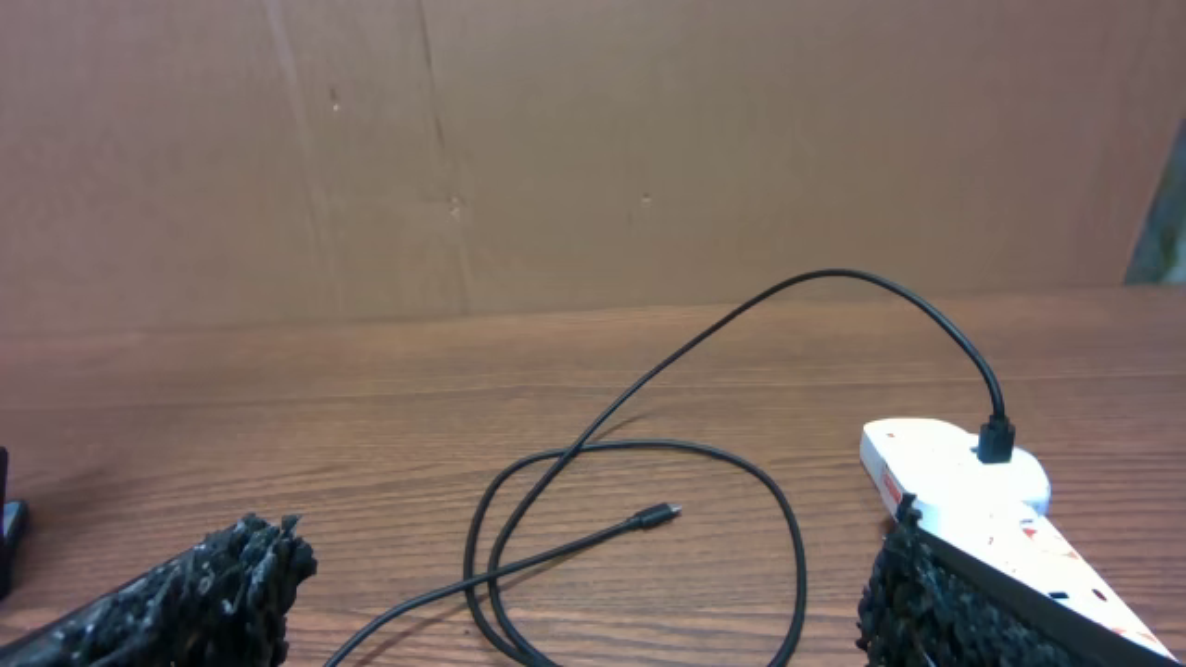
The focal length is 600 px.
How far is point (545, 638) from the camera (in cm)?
29.0
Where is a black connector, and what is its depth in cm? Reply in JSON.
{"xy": [994, 451], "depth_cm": 28.4}
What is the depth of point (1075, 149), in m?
0.555
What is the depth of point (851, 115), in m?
0.553
